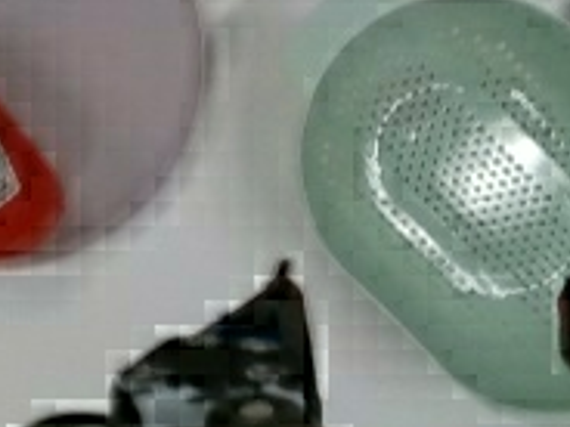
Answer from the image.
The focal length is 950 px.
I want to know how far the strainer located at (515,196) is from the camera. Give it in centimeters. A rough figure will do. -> 54
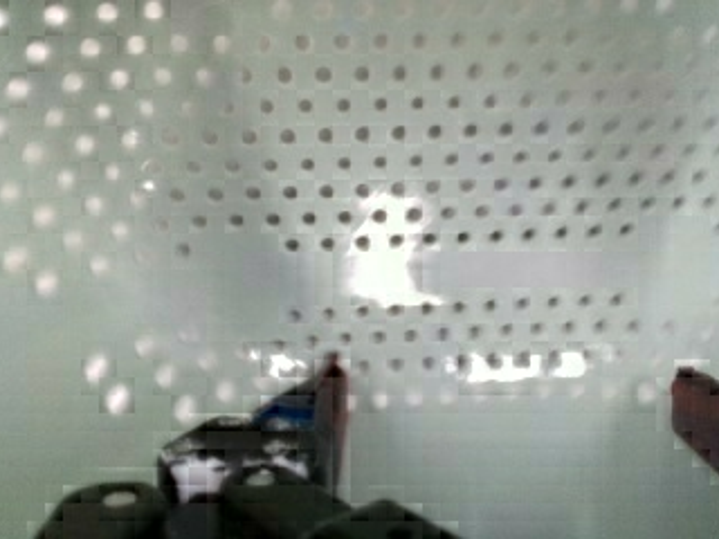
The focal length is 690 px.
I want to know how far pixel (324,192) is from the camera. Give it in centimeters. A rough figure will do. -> 20
